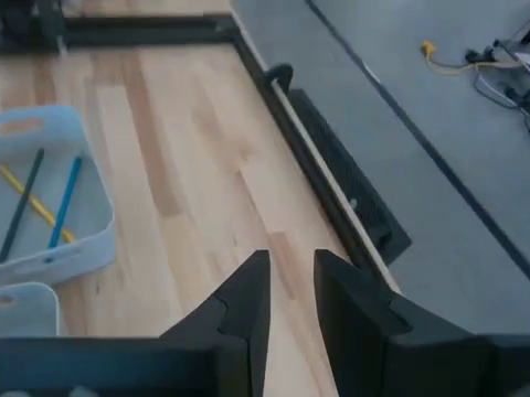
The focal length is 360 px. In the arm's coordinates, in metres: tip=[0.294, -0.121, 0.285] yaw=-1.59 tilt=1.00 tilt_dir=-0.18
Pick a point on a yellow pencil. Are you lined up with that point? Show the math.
Yellow pencil: pixel (36, 203)
Where the gripper would land if lowered vertically: (194, 394)
Error right in the image ≈ -0.210 m
Error up in the image ≈ 0.198 m
Image right, in the arm's axes = (cos(yaw), sin(yaw)) = (cos(-1.59), sin(-1.59)) = (-0.019, -1.000)
Image up, in the arm's axes = (-sin(yaw), cos(yaw)) = (1.000, -0.019)
Move = error right × image right + error up × image up = -0.210 × (-0.019, -1.000) + 0.198 × (1.000, -0.019) = (0.202, 0.206) m
New position = tip + move = (0.294, -0.121) + (0.202, 0.206) = (0.496, 0.085) m
Distance to move = √(0.202² + 0.206²) = 0.289 m
Lined up (within 0.02 m)? 0.289 ≥ 0.02, so no
